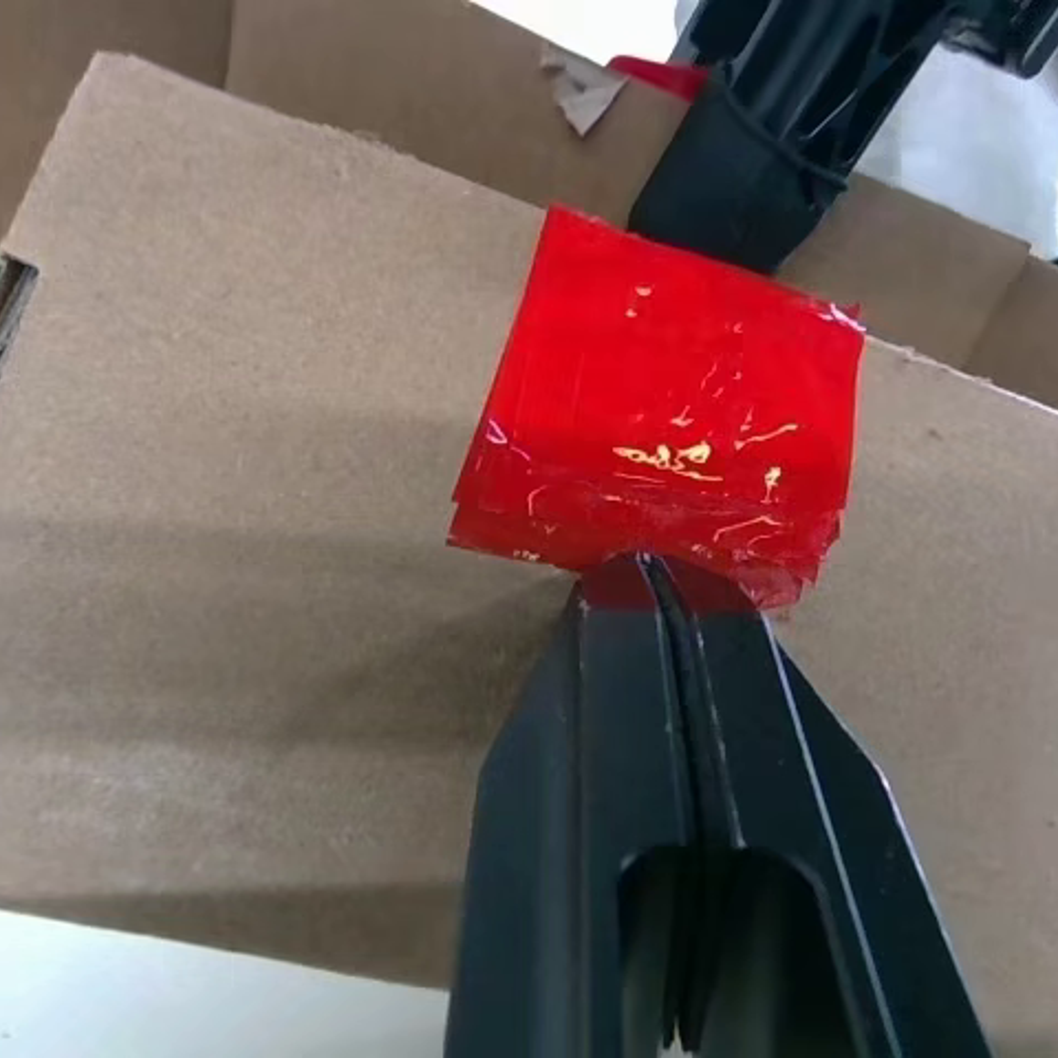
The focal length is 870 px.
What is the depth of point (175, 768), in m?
0.085
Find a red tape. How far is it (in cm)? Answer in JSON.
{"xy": [655, 422], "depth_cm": 9.8}
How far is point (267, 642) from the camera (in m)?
0.089
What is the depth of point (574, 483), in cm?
9.6
